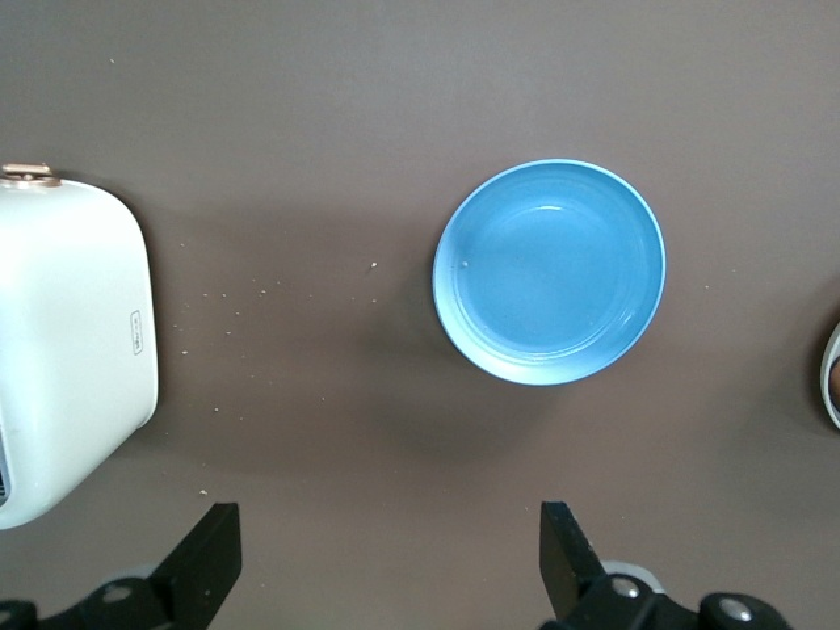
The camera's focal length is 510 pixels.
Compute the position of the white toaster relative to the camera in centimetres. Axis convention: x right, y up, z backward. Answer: (-23.8, 0.0, -34.5)
